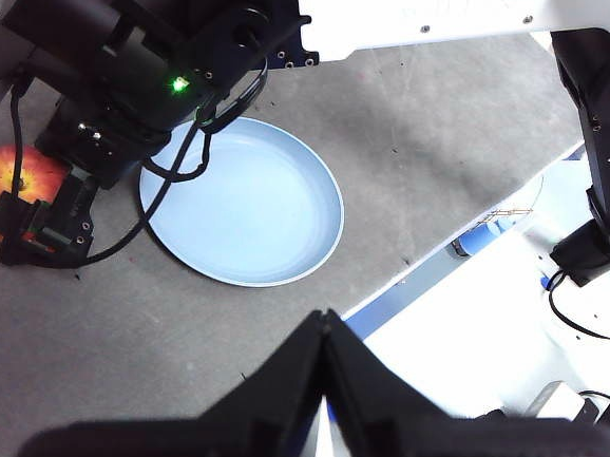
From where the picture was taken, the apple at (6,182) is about 37.1cm away.
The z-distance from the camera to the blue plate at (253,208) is 48.3cm.
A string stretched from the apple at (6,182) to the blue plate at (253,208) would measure 20.7cm.
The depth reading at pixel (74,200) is 35.3cm.
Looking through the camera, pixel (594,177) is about 42.4cm away.
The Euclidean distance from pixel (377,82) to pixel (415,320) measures 34.7cm.
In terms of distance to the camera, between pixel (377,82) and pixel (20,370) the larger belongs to pixel (377,82).
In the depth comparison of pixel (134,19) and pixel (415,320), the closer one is pixel (134,19).
